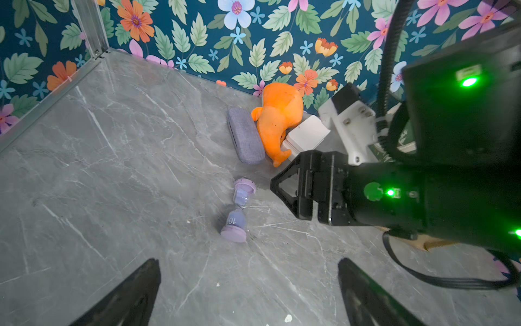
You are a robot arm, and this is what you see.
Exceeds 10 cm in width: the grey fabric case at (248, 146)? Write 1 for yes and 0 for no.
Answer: 0
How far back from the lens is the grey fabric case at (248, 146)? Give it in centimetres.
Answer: 39.9 cm
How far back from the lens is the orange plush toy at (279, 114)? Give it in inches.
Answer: 17.4 in
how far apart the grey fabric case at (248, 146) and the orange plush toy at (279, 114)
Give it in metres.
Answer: 0.115 m
